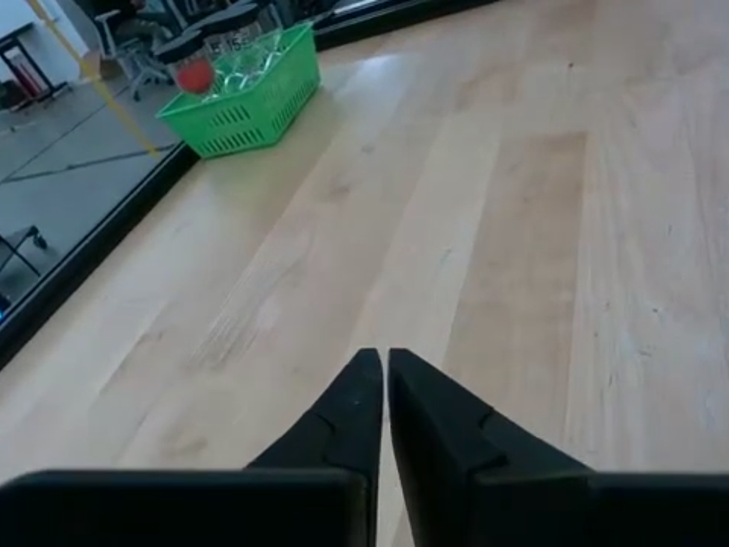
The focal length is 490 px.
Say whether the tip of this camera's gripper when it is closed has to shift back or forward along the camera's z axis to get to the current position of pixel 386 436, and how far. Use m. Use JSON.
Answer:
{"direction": "forward", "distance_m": 0.074}

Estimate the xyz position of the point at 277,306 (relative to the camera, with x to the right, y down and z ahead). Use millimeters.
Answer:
(-48, 18, 265)

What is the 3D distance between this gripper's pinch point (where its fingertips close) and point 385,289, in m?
0.136

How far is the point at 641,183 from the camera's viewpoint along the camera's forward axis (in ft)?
0.789

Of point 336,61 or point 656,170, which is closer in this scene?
point 656,170

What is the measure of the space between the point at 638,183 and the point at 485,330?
110mm

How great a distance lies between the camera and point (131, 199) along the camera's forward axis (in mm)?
412

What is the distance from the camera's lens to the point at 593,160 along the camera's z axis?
266mm

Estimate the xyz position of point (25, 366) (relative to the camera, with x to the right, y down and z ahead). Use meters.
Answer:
(-0.223, 0.061, 0.306)

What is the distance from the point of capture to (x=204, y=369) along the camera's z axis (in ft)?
0.810

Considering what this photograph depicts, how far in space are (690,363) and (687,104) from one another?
0.173m

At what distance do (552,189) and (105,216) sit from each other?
348 mm

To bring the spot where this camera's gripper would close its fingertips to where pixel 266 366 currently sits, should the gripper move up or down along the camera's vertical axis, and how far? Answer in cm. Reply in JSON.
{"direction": "down", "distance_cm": 2.5}

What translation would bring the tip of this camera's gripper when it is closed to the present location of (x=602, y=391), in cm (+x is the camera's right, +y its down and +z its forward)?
(7.7, 2.0, 6.1)

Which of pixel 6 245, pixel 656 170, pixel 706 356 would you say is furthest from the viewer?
pixel 6 245

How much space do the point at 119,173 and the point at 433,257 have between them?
3289 mm

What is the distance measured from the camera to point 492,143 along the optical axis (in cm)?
31.2

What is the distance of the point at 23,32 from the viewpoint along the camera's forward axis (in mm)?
4606

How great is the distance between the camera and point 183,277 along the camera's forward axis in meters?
0.322

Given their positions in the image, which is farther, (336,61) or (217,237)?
(336,61)

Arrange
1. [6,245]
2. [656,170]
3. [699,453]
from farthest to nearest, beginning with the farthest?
[6,245] → [656,170] → [699,453]

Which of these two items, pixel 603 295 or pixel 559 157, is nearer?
pixel 603 295

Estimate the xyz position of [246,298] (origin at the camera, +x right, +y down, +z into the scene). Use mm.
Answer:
(-68, 14, 279)

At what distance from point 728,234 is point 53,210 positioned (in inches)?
137.72

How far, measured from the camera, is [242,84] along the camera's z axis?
427 mm

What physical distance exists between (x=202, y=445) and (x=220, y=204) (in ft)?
0.725

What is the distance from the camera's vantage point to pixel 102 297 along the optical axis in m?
0.341
